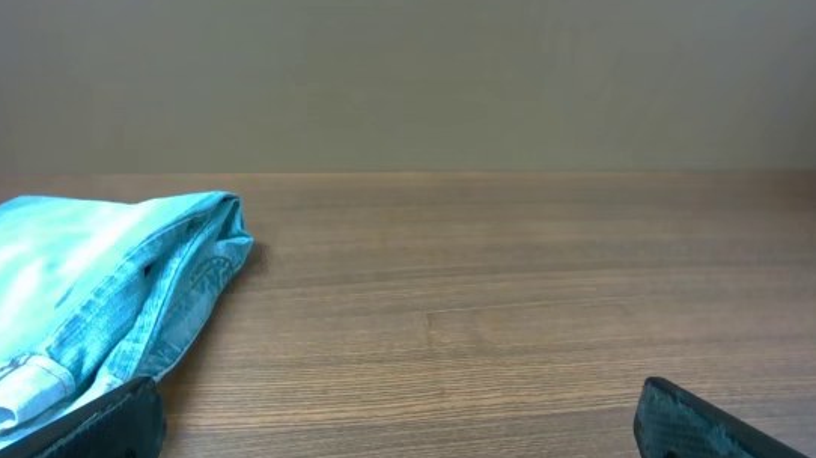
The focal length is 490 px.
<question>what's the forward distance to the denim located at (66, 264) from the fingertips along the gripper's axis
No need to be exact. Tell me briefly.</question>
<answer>Approx. 24 centimetres.</answer>
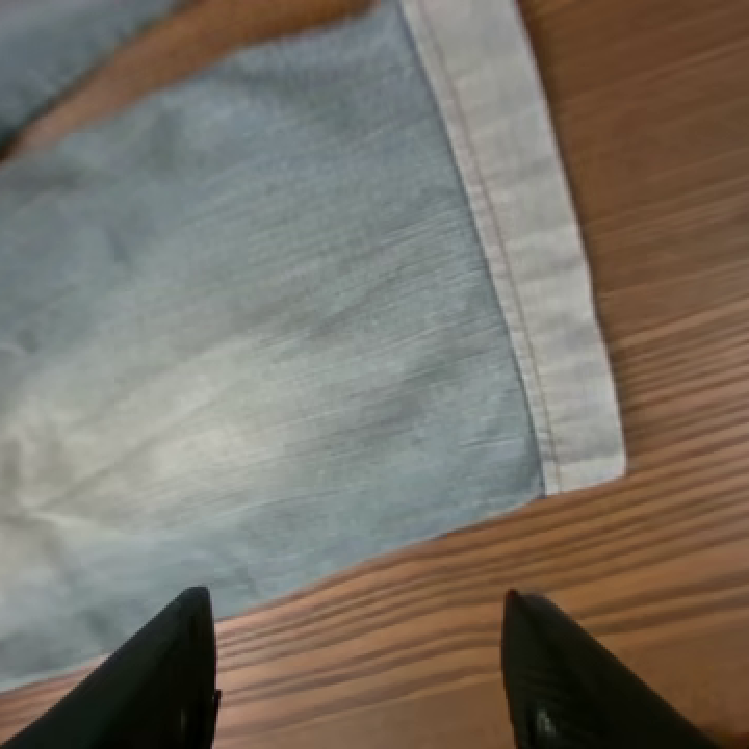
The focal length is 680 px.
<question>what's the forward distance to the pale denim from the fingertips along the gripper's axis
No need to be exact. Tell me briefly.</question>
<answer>Approx. 18 centimetres.</answer>
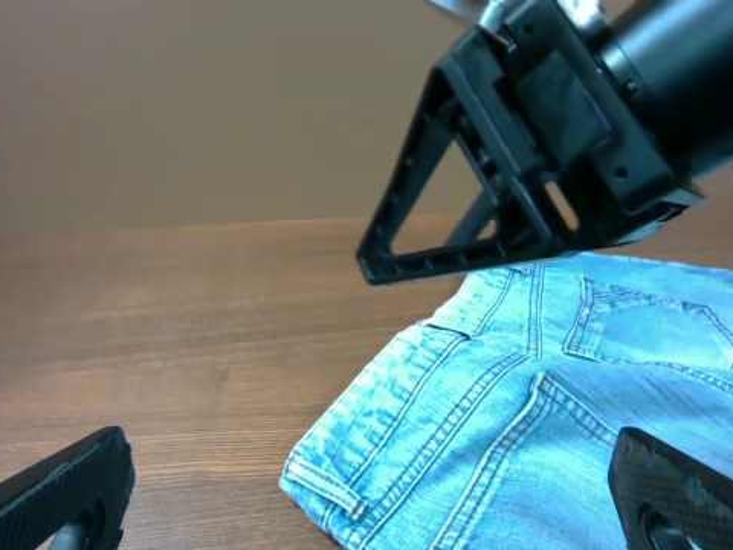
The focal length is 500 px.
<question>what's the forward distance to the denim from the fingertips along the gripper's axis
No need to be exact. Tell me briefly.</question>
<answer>Approx. 25 centimetres.</answer>
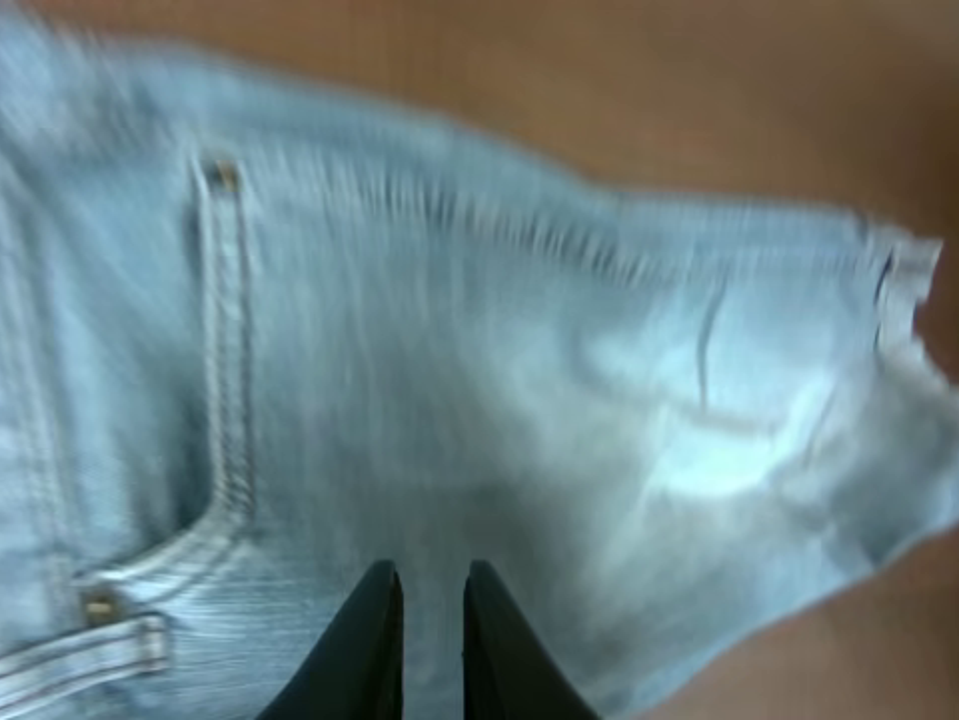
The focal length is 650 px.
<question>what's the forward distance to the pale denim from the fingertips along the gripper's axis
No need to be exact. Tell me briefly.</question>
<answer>Approx. 12 centimetres.</answer>
